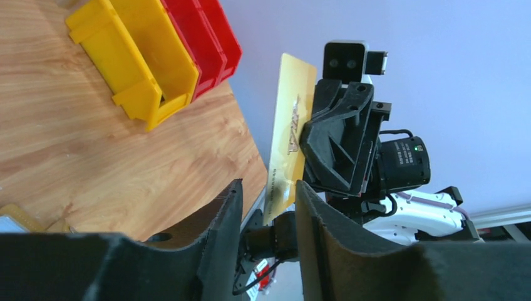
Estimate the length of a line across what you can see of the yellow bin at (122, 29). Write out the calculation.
Actual size ≈ 13.0 cm
Edges: (103, 76), (174, 29)
Size in the image = √((174 − 103)² + (76 − 29)²) = 85 px
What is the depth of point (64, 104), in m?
0.315
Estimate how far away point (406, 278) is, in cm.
3.6
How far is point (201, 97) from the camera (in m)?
0.584
